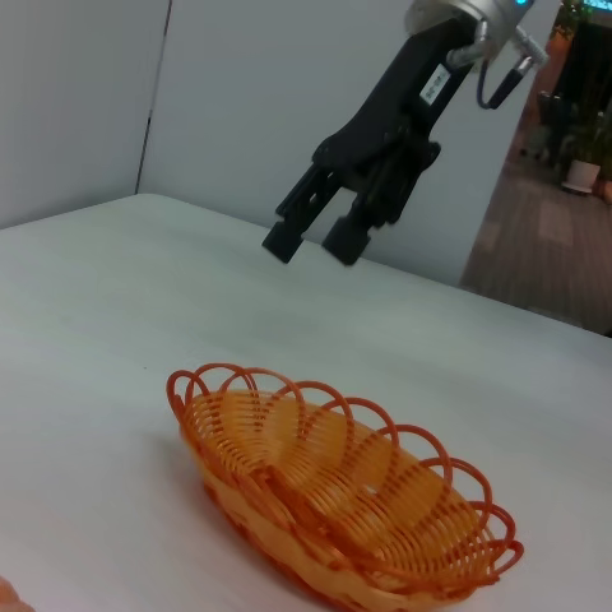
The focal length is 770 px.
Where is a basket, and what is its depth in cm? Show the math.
Location: (366, 523)
Edges: (168, 395), (491, 583)
Apparent size = √((491 − 168)² + (583 − 395)²) = 374 px
Physical size ≈ 17.0 cm
Depth = focal length × physical size / apparent size = 770 × 17.0 / 374 = 35.0 cm
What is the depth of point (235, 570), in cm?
33.3
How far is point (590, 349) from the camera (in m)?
0.719
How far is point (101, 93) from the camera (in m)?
0.778
